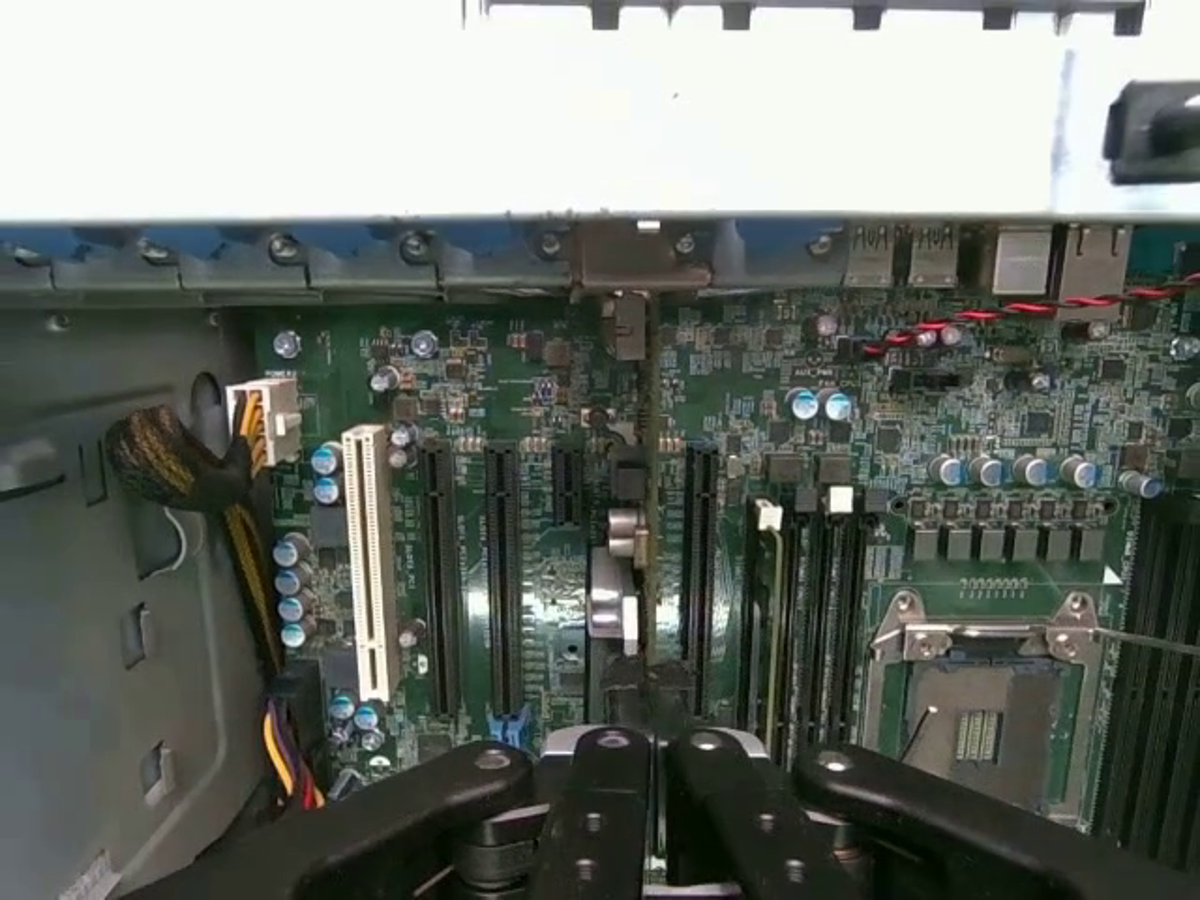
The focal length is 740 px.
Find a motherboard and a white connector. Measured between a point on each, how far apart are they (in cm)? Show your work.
Motherboard: at (801, 516), depth ≈ 21.8 cm
White connector: at (282, 394), depth ≈ 21.4 cm
Gap across the image ≈ 15.6 cm
Depth gap = 21.8 − 21.4 = 0.4 cm
Total distance = √(gap across the image² + depth gap²) = √(15.6² + 0.4²) = 15.6 cm
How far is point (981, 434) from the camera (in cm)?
22.8
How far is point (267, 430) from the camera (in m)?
0.20
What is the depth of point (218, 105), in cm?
7.0
